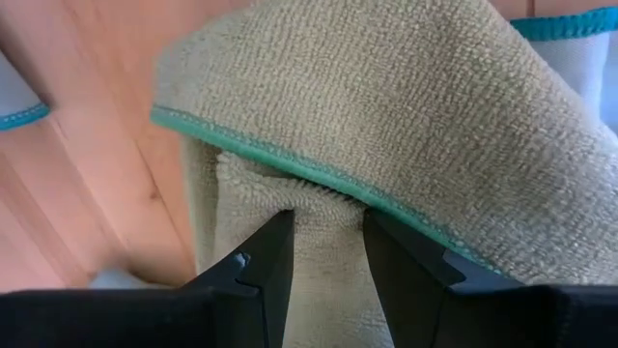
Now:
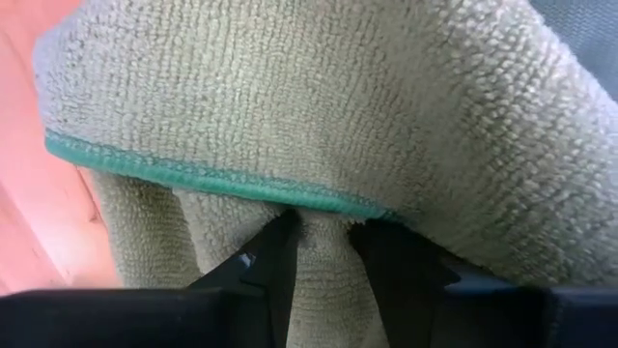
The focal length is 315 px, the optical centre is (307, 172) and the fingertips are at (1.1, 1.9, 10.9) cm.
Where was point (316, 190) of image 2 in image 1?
[338, 175]
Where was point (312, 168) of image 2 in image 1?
[339, 156]
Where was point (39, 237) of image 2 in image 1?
[104, 212]
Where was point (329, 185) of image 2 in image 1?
[350, 172]
